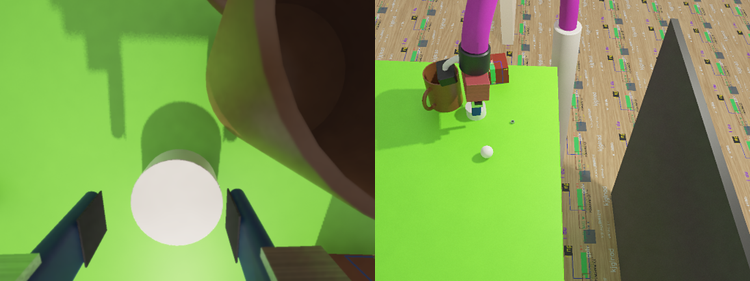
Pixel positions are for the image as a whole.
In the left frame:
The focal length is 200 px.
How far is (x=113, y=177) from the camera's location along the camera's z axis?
0.455 ft

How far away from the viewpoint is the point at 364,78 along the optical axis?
108 millimetres

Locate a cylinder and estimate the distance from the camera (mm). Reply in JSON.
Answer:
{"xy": [177, 198], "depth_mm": 110}

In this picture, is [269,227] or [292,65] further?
[269,227]

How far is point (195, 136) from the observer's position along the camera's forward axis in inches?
5.25

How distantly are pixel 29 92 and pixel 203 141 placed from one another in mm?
115

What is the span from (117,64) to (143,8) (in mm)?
36

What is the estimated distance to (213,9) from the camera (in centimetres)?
12.2

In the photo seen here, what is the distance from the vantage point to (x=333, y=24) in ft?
0.38

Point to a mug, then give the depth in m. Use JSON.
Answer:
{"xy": [325, 83], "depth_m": 0.123}

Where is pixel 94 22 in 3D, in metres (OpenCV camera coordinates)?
(-0.056, -0.071, 0.124)

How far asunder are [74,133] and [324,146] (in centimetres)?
14.7

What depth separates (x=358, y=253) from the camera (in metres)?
0.14

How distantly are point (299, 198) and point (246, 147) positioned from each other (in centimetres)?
5.3

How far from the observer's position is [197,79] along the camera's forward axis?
12.8 cm

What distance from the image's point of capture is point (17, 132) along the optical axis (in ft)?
0.45

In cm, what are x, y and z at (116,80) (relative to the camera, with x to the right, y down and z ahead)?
(-4.4, -3.8, 12.9)
